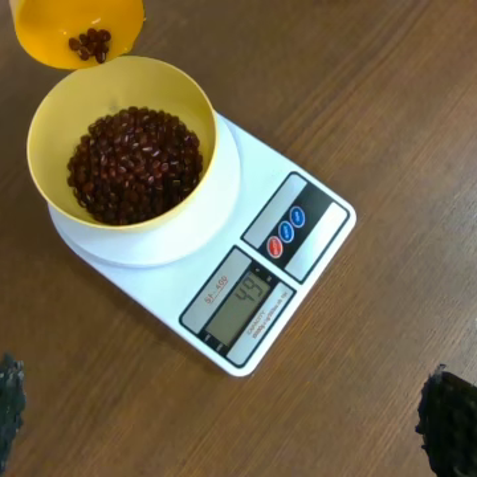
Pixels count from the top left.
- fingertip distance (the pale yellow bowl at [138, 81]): 25.6 centimetres
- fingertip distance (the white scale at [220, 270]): 21.3 centimetres
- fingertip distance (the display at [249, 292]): 21.2 centimetres
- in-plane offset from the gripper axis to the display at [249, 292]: right: 1.5 centimetres, then down: 9.6 centimetres
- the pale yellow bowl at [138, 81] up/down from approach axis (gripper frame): up: 3.9 centimetres
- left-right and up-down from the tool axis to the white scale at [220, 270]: left: 0.6 centimetres, then down: 8.4 centimetres
